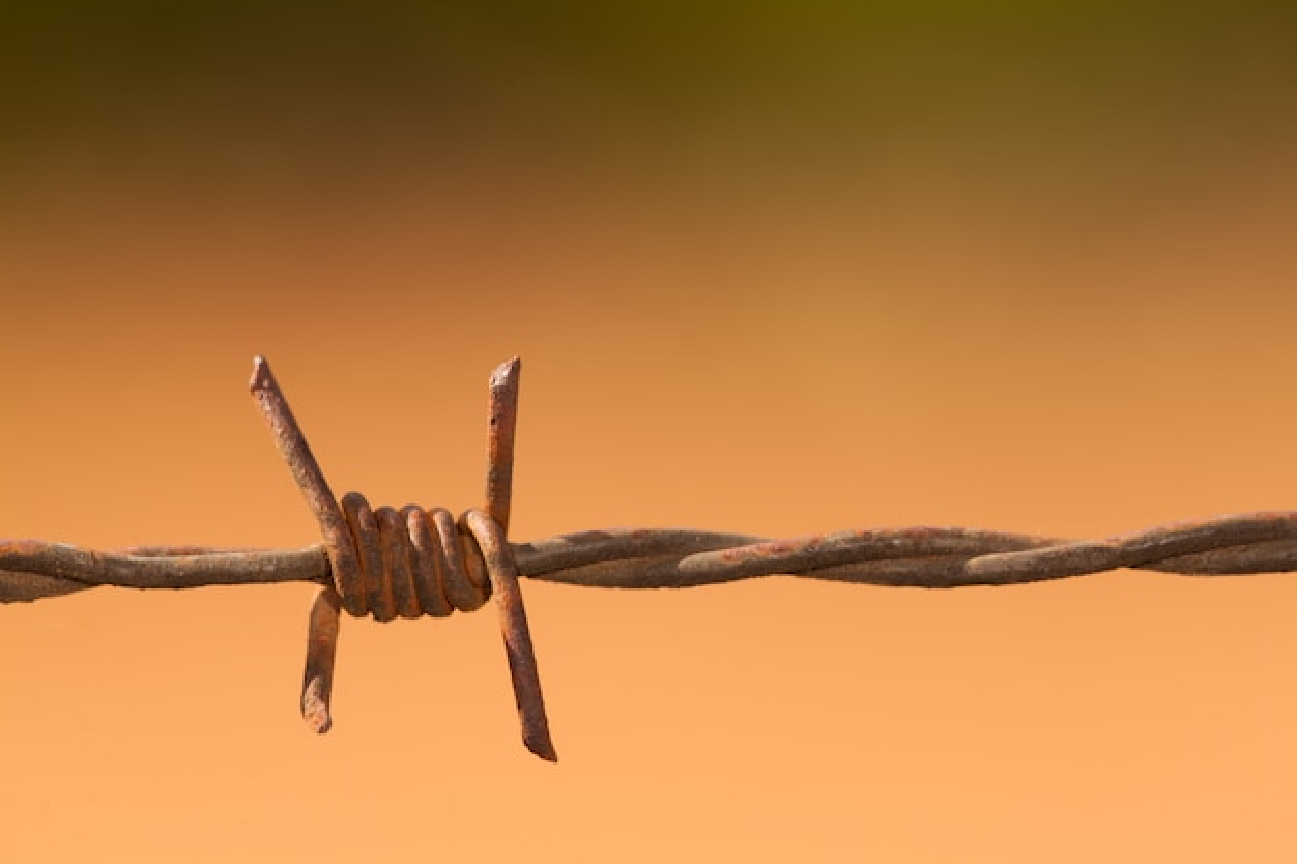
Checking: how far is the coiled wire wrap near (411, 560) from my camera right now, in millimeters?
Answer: Looking through the camera, the coiled wire wrap near (411, 560) is about 180 millimeters away.
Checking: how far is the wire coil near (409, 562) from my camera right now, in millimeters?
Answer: Looking through the camera, the wire coil near (409, 562) is about 180 millimeters away.
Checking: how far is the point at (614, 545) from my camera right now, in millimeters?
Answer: Looking through the camera, the point at (614, 545) is about 184 millimeters away.
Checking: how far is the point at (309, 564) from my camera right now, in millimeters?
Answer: Looking through the camera, the point at (309, 564) is about 180 millimeters away.
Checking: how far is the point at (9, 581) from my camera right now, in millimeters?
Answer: Looking through the camera, the point at (9, 581) is about 181 millimeters away.
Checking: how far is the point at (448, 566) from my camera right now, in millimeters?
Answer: Looking through the camera, the point at (448, 566) is about 180 millimeters away.
